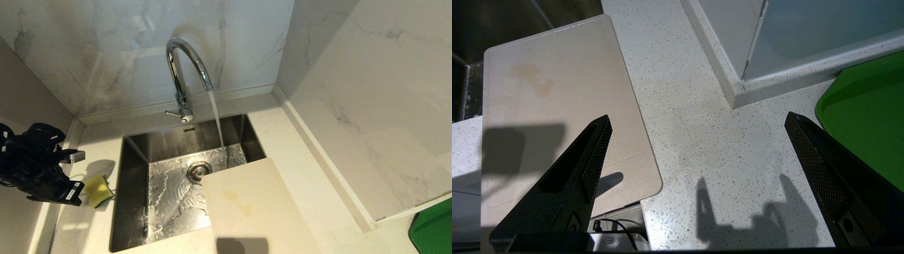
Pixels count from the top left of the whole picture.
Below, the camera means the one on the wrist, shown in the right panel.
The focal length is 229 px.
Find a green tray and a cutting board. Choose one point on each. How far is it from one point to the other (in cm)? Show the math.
Green tray: pixel (865, 116), depth ≈ 33.7 cm
Cutting board: pixel (558, 106), depth ≈ 38.0 cm
Gap across the image ≈ 48.3 cm
Depth gap = 38.0 − 33.7 = 4.3 cm
Straight-line distance = √(gap across the image² + depth gap²) = √(48.3² + 4.3²) = 48.5 cm
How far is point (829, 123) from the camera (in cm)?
33.7
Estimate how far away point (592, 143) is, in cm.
9.4
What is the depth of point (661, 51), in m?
0.420
